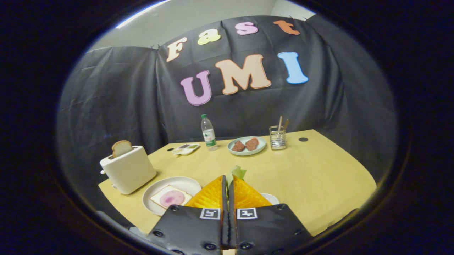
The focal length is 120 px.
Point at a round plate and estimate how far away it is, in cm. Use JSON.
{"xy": [246, 152], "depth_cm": 52.4}
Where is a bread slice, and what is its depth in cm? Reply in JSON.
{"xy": [169, 188], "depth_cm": 29.9}
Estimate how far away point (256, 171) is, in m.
0.400
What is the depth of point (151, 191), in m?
0.285
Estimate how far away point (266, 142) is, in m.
0.642
